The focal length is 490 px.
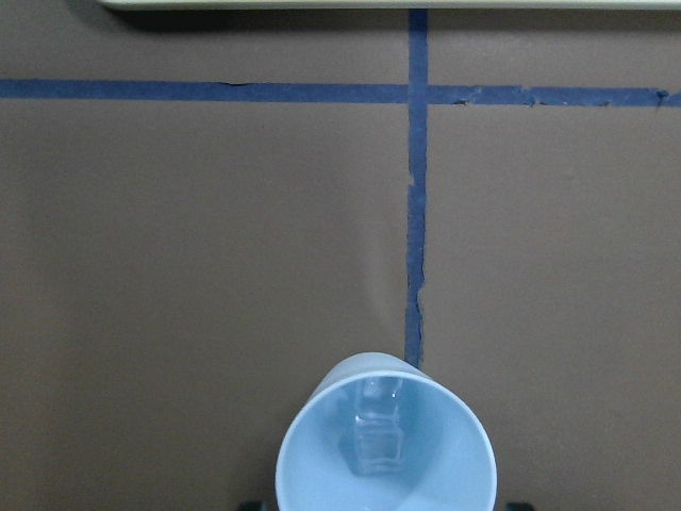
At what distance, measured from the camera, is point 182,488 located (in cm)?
25.3

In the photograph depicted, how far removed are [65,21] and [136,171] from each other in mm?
86

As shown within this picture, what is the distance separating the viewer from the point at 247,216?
0.254m

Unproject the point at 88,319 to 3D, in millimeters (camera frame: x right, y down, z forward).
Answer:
(-130, 34, 253)

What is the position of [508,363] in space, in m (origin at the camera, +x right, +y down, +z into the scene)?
(0.086, 0.057, 0.254)

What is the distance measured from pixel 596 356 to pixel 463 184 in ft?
0.368

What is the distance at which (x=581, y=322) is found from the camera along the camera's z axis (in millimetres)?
254

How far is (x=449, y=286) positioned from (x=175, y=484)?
0.571ft

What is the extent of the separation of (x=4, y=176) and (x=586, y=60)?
30.7cm

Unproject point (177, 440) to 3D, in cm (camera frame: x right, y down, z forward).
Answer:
(-8.5, 9.6, 25.3)

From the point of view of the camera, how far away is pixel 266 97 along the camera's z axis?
0.832 feet

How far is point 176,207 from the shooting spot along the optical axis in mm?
253

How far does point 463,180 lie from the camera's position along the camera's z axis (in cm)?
25.4

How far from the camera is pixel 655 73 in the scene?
0.255 meters

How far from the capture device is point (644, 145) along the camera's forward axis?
10.02 inches

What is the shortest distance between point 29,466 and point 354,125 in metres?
0.243

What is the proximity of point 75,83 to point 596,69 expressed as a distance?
0.884 feet

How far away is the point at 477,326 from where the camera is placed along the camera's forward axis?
25.4 centimetres
